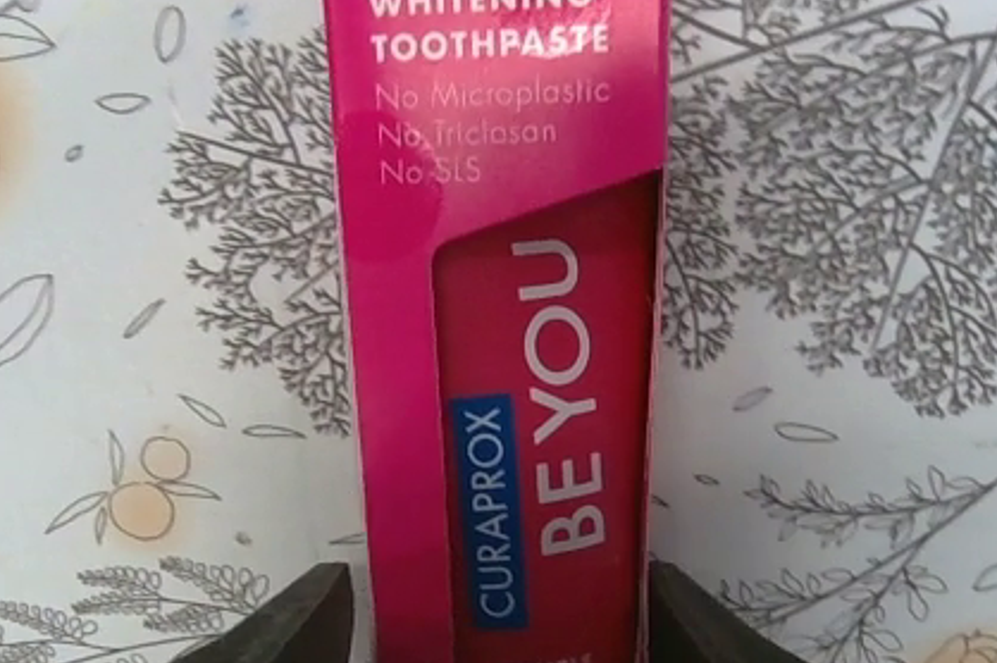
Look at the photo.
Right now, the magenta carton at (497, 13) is 0.085 m from the gripper tips.
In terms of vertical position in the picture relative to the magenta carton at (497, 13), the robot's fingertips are further down.
